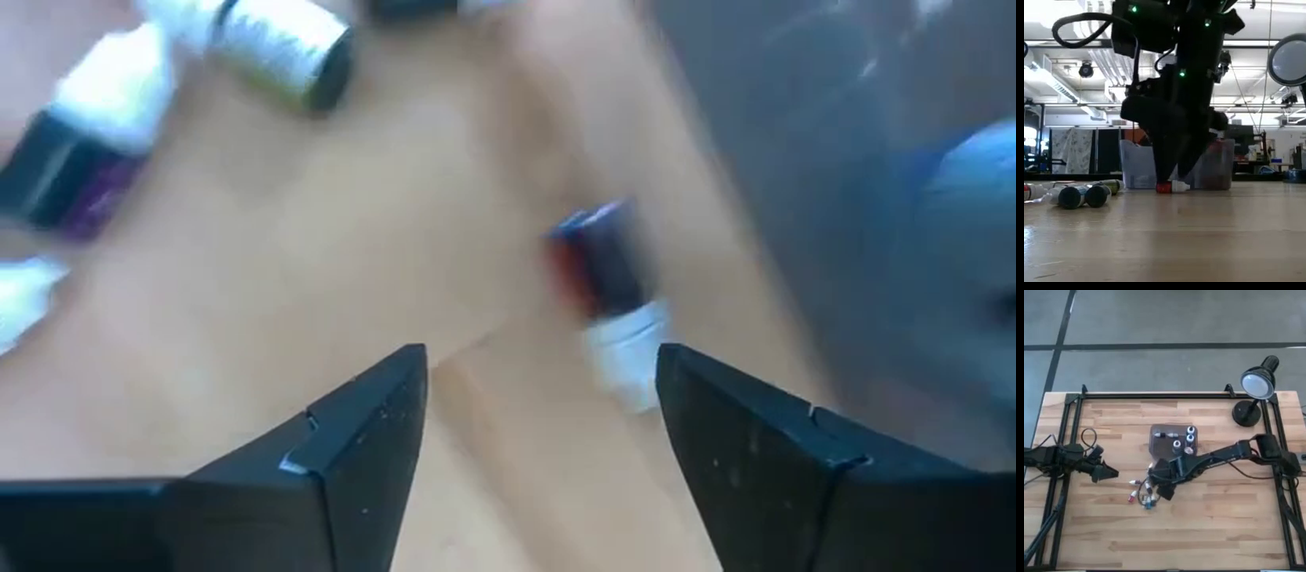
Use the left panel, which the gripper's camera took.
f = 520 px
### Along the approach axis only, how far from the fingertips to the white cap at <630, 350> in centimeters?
1.4

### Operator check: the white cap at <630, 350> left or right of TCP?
right

